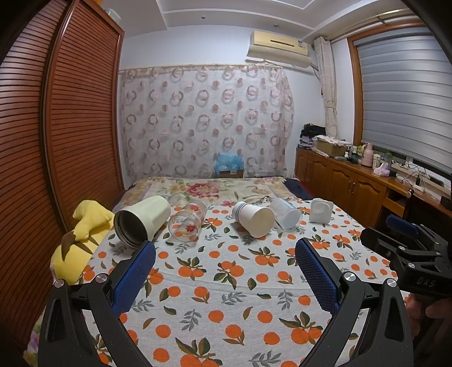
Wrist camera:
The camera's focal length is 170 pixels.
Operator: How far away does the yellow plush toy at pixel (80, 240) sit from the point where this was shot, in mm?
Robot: 405 millimetres, roughly.
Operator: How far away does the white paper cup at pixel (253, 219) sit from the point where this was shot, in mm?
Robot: 351 millimetres, roughly.
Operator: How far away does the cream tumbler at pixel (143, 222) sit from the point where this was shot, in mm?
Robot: 292 millimetres, roughly.
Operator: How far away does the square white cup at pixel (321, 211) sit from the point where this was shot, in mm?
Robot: 414 millimetres, roughly.
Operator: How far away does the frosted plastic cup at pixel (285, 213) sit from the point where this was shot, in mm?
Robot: 379 millimetres, roughly.
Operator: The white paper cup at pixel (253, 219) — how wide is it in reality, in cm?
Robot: Around 6.1 centimetres, I'd say.
